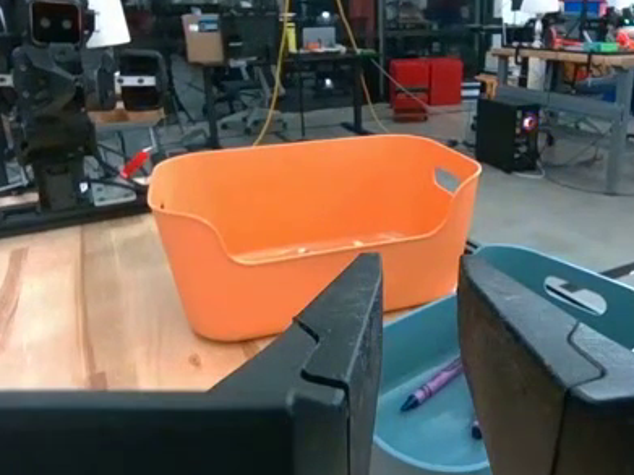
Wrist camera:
The teal bin near [626, 313] is the target. How far do I shift sideways and vertically to align, in cm? Reply in plain English.
Answer:
14.1cm right and 12.6cm down to line up with the teal bin near [626, 313].
Would moving the gripper 10cm in its pointing direction leave it still before the teal bin near [626, 313]?
Answer:
Yes
Vertically, in the tool's frame, how far is it from the tool tip's line to the purple crayon near [424, 394], in cm? Reply in plain English.
Answer:
Target offset 17.5cm down.
How far ahead of your fingertips is the purple crayon near [424, 394], counting only the way the gripper faces, in cm? Reply in plain English.
Answer:
Approx. 16.6cm.
